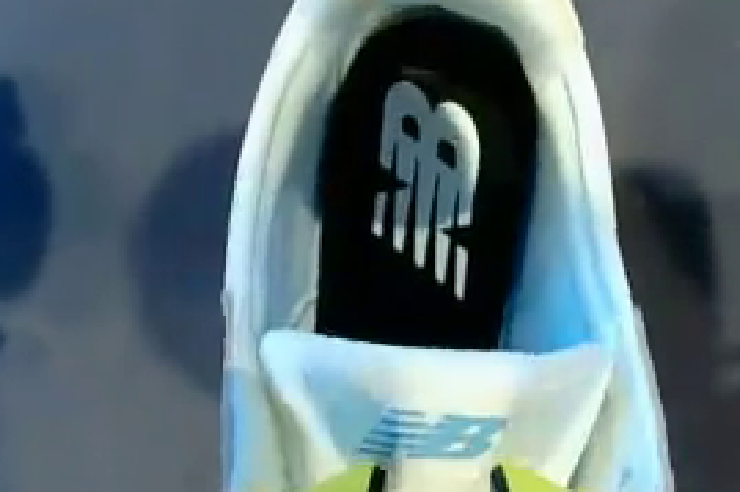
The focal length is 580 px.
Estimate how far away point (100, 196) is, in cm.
20.3
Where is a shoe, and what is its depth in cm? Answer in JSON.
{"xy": [430, 311], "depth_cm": 17.0}
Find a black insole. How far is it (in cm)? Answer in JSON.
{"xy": [430, 138], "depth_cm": 16.3}
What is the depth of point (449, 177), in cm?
16.4
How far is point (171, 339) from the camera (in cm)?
20.8
